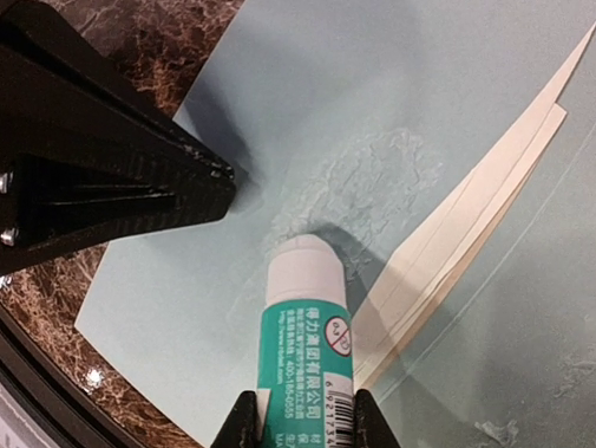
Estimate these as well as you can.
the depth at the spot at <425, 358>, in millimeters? 115
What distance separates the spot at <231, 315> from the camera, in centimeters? 13.0
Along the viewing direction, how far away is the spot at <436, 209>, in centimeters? 10.8
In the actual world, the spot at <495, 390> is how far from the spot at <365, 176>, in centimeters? 8.0
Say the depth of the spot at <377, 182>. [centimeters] 11.1
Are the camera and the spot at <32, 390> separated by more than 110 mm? Yes
